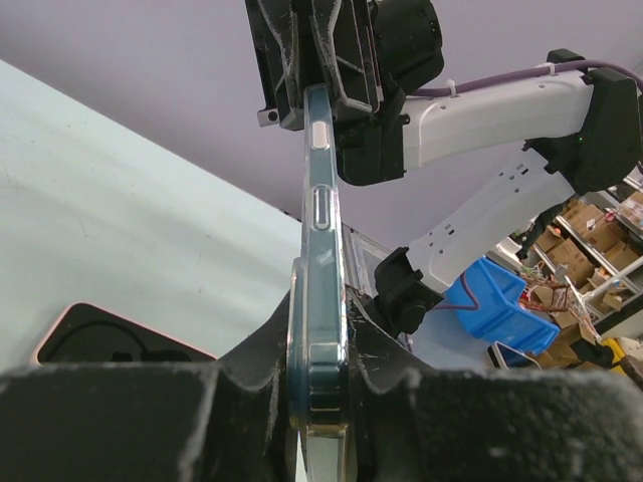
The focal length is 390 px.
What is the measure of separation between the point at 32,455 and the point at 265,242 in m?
0.596

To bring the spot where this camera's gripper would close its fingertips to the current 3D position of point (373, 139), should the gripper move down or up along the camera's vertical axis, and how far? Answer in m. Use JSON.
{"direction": "up", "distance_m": 0.106}

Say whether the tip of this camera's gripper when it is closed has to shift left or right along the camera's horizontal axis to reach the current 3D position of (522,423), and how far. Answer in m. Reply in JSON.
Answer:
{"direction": "right", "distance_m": 0.018}

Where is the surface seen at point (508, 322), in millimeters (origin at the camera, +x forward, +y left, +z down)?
(806, -380, 163)

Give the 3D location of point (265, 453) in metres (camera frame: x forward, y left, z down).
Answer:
(0.060, 0.009, 0.032)

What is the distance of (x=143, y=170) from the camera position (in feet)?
1.841

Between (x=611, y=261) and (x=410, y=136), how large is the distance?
13.603 ft

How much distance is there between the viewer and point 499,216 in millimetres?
451

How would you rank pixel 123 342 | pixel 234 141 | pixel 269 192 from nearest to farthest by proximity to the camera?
pixel 123 342 < pixel 234 141 < pixel 269 192

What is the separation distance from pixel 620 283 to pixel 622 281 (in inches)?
1.34

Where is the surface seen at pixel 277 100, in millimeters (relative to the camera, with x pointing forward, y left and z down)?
(242, 29, -89)

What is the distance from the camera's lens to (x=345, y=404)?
8.1 centimetres

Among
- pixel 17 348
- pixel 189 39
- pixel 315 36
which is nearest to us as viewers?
pixel 315 36

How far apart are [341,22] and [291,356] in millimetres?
205

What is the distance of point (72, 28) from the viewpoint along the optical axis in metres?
0.580

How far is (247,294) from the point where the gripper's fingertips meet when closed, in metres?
0.375

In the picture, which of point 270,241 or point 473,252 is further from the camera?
point 270,241

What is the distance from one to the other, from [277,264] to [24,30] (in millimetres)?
508

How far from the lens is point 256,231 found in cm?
62.6

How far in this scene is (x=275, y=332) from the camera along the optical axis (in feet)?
0.321

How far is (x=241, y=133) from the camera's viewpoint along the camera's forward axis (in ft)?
2.266

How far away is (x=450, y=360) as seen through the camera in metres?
0.702

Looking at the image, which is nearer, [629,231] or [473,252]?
[473,252]

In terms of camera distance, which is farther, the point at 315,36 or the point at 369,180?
the point at 369,180

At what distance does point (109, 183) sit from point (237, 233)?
0.601 feet

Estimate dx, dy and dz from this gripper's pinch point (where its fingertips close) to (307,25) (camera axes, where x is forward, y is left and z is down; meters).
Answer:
(0.042, 0.007, -0.125)

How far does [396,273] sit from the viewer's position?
0.523 m
